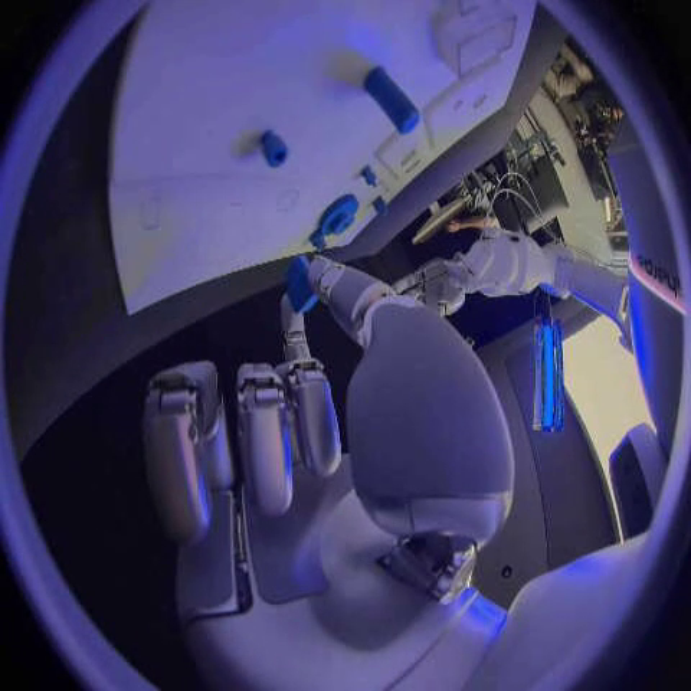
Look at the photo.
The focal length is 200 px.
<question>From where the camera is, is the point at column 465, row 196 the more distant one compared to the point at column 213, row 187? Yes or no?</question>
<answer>Yes.</answer>
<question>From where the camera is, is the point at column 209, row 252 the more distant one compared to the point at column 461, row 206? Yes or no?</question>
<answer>No.</answer>
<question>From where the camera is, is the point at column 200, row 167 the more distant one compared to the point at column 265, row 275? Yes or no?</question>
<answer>No.</answer>
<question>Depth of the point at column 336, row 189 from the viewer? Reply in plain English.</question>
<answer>The depth is 19.4 centimetres.</answer>
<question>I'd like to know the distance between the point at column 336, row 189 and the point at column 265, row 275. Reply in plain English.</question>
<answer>It comes to 15.2 centimetres.</answer>
